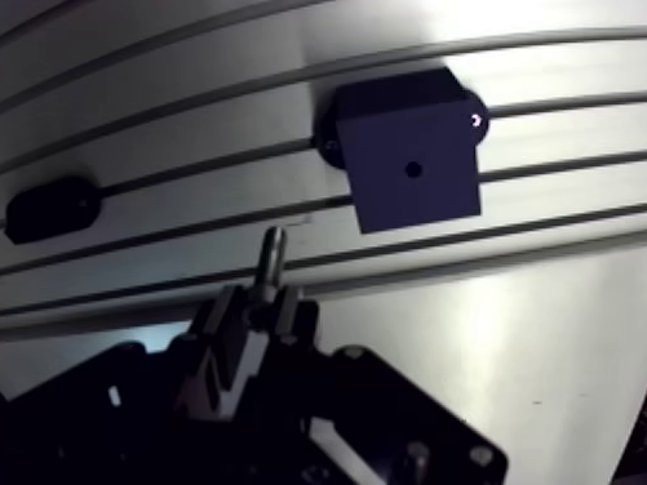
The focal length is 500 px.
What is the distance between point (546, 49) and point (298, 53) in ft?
0.545

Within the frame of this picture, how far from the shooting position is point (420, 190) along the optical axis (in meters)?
0.280

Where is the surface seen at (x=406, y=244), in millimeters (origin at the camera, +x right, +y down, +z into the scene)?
(66, 1, 392)

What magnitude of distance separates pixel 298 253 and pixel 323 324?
0.071 m

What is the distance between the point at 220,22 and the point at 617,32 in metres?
0.276

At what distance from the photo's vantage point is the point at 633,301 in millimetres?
393

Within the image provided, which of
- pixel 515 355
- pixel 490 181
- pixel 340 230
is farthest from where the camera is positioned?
pixel 515 355

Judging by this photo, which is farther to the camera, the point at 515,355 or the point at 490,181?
the point at 515,355

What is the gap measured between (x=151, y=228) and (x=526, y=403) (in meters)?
0.409

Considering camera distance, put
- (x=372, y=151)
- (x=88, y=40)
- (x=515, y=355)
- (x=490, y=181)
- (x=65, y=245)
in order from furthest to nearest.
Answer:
(x=515, y=355), (x=65, y=245), (x=490, y=181), (x=88, y=40), (x=372, y=151)

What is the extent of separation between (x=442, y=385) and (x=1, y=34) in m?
0.502

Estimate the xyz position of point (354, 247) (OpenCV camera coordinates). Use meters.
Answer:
(0.024, 0.004, 0.390)

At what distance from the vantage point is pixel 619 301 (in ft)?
1.294

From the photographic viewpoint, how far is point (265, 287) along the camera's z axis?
170mm

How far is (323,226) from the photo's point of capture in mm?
381

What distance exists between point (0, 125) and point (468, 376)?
48.3 cm

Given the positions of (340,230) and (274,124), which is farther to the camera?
(340,230)

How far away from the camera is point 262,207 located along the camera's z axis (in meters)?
0.374

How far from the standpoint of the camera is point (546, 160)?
1.105ft

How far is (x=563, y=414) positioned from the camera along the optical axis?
48.6 centimetres

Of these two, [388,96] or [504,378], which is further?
[504,378]

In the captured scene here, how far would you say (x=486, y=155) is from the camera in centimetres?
33.9

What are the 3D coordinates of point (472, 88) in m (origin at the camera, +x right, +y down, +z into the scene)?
(0.099, -0.105, 0.312)
